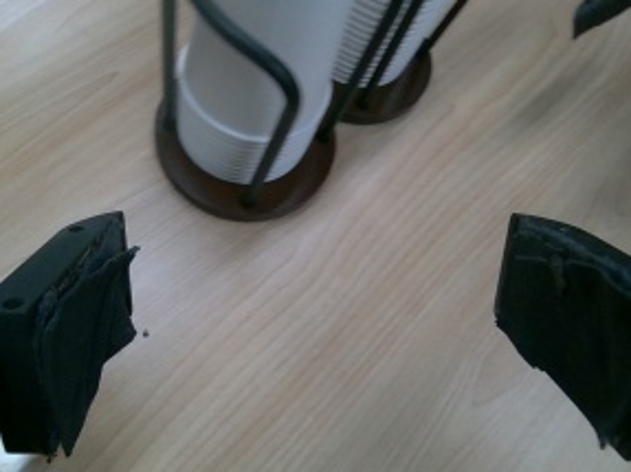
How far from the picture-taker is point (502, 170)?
0.330 m

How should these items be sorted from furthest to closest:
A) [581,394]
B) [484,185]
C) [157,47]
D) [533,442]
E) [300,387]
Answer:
[484,185] → [157,47] → [533,442] → [300,387] → [581,394]

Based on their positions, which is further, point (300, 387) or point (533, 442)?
point (533, 442)

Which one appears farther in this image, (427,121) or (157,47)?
(427,121)

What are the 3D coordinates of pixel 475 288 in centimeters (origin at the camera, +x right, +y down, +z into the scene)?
(9.4, 3.1, 29.4)

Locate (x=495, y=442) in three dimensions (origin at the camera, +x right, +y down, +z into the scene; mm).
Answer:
(95, 110, 264)

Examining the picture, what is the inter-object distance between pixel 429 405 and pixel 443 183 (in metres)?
0.136

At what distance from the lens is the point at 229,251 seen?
0.858 feet

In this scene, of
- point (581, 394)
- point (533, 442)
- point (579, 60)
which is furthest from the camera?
point (579, 60)

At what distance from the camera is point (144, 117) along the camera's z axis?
275mm

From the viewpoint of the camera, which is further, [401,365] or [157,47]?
[157,47]

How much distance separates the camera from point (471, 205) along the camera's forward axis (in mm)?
313

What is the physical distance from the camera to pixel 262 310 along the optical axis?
255 mm

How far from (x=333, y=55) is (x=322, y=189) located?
3.92 inches

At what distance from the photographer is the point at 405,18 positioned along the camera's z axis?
23.7cm

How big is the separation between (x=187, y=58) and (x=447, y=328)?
200 mm

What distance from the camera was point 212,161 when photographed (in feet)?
0.814

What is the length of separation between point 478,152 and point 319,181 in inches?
4.72

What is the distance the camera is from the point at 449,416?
262 mm

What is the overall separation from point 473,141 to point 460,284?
0.336 feet

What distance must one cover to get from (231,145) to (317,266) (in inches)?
3.38

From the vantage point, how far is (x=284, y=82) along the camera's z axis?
0.515 feet

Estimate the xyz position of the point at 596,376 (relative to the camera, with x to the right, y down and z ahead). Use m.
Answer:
(0.045, 0.023, 0.082)
